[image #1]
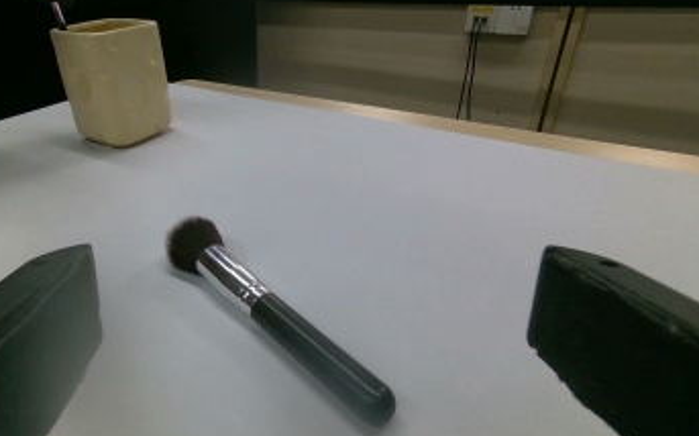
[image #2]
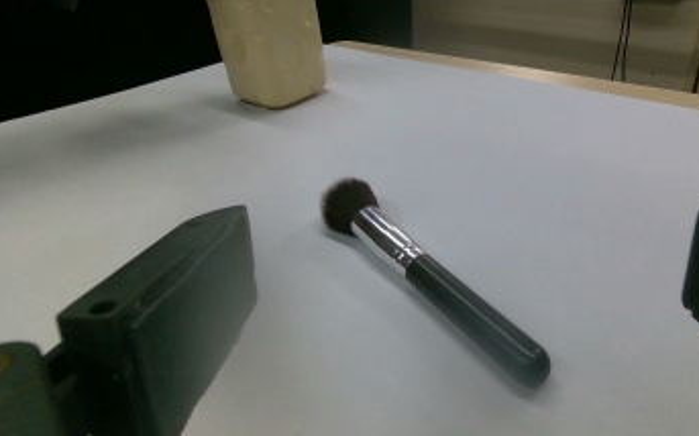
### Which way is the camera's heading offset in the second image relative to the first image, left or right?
left

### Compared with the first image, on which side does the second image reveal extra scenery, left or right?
left

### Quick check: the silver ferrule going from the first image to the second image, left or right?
right

